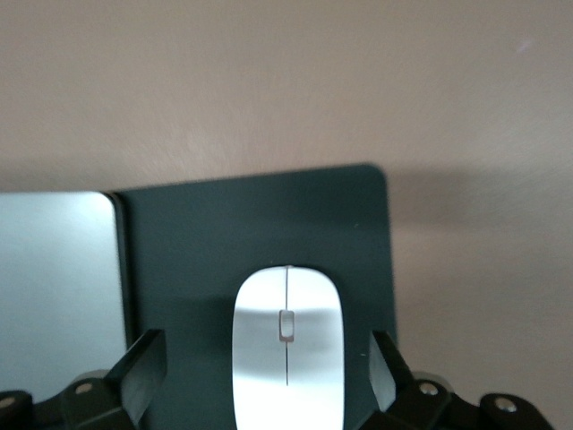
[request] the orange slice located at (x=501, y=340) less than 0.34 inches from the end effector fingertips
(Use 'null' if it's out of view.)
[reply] null
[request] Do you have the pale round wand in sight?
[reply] No.
